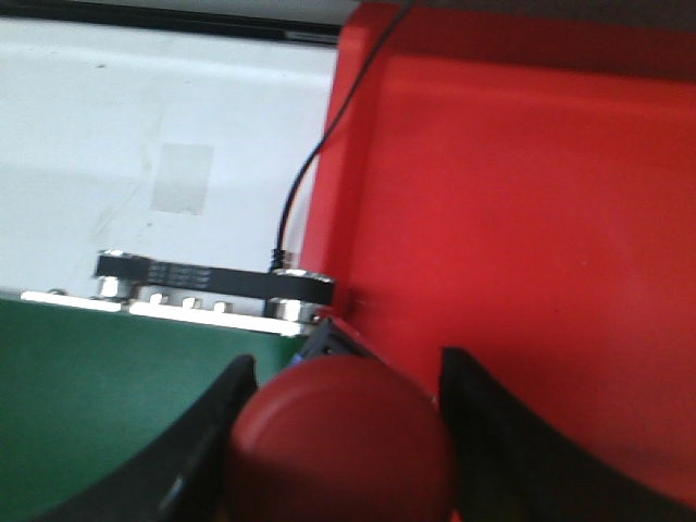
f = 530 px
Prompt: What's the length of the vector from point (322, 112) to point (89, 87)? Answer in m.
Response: Approx. 0.141 meters.

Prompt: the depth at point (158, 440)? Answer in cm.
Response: Approx. 8.3 centimeters.

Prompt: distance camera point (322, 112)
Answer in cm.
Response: Approx. 30.8 centimeters.

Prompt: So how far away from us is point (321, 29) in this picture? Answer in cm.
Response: Approx. 31.8 centimeters.

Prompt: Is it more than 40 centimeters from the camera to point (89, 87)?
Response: No.

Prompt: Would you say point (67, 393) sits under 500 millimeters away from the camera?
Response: Yes.

